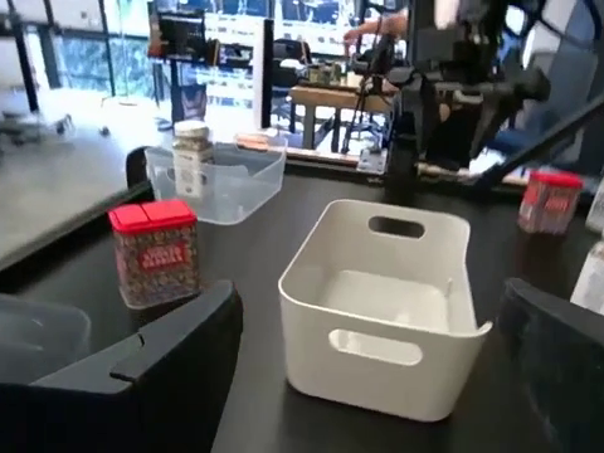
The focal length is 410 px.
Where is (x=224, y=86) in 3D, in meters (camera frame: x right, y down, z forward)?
(-0.599, -1.096, 3.239)

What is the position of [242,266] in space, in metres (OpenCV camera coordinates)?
(-0.065, 0.044, 0.458)

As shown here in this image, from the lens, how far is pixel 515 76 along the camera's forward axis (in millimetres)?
409

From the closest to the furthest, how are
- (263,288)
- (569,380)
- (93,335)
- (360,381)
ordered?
1. (569,380)
2. (360,381)
3. (93,335)
4. (263,288)

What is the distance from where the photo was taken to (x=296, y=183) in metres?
0.724

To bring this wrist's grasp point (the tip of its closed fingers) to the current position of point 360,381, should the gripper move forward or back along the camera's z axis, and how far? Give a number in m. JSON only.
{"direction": "forward", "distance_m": 0.166}

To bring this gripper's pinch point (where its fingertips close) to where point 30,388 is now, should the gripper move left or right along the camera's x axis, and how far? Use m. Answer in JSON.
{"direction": "left", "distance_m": 0.046}

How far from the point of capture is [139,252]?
1.210 feet

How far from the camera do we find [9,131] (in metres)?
3.496

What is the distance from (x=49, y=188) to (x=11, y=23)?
134.3 cm

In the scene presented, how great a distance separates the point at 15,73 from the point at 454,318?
430.8 cm

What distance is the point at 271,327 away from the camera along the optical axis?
362 millimetres

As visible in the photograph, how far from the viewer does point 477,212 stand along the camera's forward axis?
642 mm

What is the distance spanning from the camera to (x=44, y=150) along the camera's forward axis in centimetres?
358.0

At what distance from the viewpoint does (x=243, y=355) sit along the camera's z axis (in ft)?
1.080

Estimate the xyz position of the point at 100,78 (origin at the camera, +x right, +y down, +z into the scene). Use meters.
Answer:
(-1.810, -1.331, 3.796)

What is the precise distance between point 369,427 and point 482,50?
380 mm

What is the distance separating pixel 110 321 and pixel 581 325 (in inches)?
14.32

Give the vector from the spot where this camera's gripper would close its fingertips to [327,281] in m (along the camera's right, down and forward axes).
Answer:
(0.010, 0.038, 0.323)

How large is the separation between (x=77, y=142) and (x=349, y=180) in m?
3.657

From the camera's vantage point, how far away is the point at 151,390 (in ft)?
0.211

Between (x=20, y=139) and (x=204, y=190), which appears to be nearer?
(x=204, y=190)

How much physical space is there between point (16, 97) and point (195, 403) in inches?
175.33

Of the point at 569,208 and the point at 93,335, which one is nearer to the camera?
the point at 93,335

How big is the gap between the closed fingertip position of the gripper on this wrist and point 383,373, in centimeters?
17.9

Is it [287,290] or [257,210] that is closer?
[287,290]

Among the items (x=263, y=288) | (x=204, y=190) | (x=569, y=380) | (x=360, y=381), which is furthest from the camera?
(x=204, y=190)
